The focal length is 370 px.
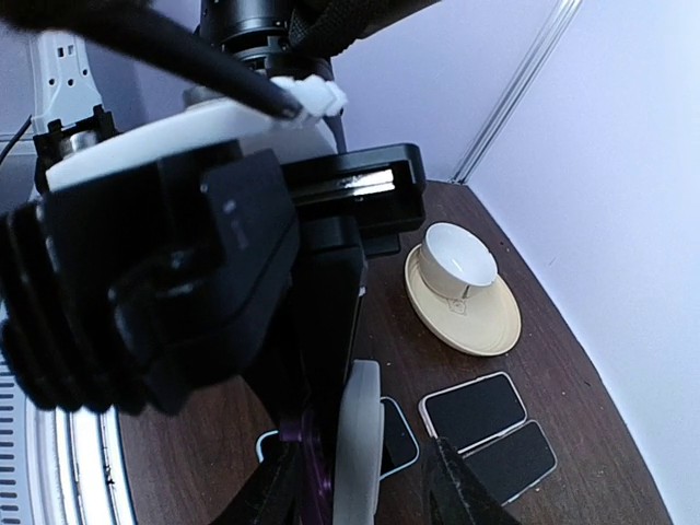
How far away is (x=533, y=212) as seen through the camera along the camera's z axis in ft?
2.321

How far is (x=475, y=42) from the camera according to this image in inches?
23.46

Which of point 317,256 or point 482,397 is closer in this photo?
point 317,256

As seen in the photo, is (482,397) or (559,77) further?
(559,77)

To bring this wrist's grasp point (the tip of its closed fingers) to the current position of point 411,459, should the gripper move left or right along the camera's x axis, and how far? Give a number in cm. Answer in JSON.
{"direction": "right", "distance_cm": 5.4}

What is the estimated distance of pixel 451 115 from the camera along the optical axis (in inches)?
28.44

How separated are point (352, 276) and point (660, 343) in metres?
0.655

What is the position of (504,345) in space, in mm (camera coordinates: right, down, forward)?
(206, 117, 474)

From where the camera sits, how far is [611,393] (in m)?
0.542

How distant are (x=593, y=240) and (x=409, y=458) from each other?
1.726 feet

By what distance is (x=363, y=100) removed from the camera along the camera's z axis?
61.8cm

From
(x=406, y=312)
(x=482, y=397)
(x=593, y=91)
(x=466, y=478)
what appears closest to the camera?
(x=466, y=478)

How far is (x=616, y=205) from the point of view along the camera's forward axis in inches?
21.61

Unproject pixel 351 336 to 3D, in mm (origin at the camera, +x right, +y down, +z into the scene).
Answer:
(-1, 22, 105)

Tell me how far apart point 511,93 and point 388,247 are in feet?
2.449

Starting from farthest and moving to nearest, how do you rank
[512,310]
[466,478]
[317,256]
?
[512,310] → [317,256] → [466,478]

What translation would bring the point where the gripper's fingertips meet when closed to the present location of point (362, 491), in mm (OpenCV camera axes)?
(0, 12, 0)

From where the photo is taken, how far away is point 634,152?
20.07 inches

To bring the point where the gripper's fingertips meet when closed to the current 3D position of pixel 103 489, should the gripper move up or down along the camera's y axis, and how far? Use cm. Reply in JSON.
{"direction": "down", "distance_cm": 12.9}

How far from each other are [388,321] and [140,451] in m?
0.313

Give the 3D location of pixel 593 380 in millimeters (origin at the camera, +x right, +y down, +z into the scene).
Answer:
(418, 211, 535)

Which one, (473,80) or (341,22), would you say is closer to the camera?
(341,22)

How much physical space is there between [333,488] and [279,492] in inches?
1.40

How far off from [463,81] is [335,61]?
0.915 ft

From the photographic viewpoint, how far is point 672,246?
0.461m

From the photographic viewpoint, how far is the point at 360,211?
0.379 feet

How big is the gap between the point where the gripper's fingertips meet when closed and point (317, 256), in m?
0.057
